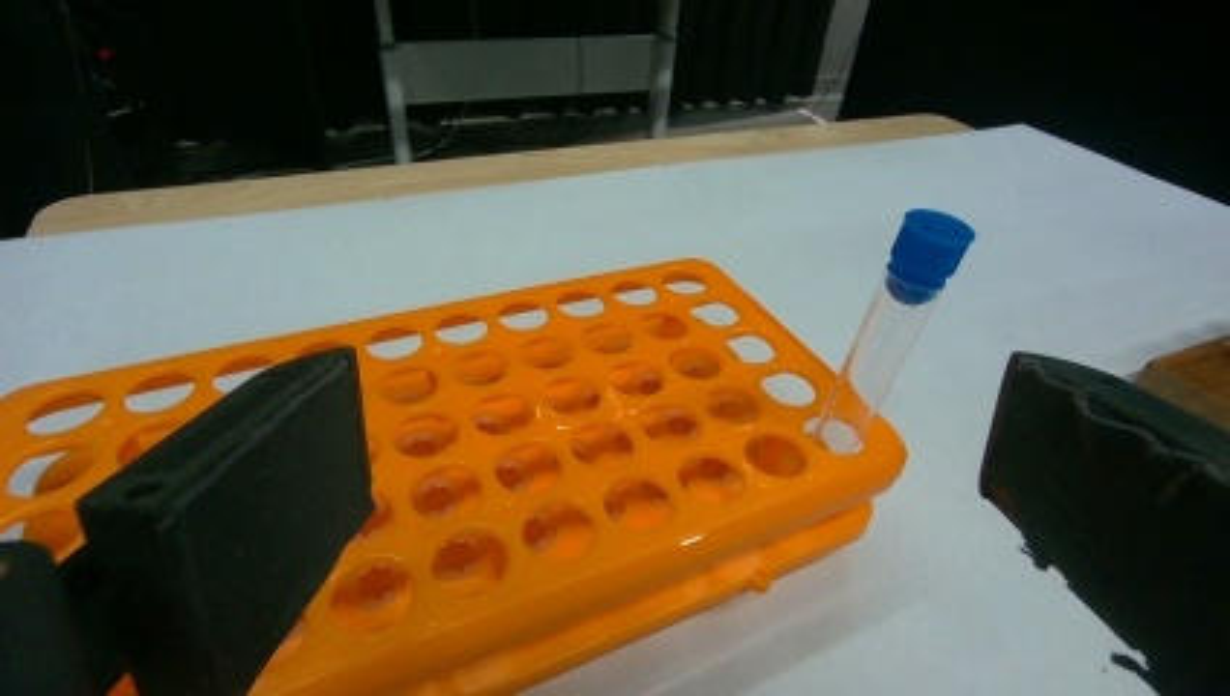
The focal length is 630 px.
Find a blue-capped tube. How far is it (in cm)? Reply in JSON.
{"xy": [932, 239], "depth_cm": 14.5}
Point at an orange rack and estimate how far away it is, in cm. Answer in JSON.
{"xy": [607, 482], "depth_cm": 17.0}
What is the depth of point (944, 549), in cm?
22.0
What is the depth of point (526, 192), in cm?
41.3
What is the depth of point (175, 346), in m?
0.27
